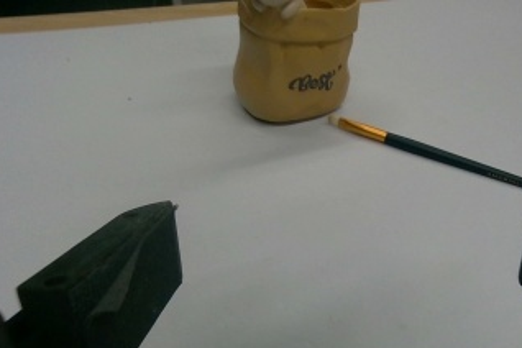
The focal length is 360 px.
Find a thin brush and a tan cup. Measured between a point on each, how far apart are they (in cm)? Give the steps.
Thin brush: at (439, 153), depth ≈ 24.0 cm
Tan cup: at (294, 69), depth ≈ 22.2 cm
Difference across the image ≈ 10.9 cm
Depth difference = 24.0 − 22.2 = 1.8 cm
Distance = √(difference across the image² + depth difference²) = √(10.9² + 1.8²) = 11.0 cm
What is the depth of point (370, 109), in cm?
27.7
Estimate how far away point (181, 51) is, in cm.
31.4
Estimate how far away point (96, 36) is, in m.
0.318
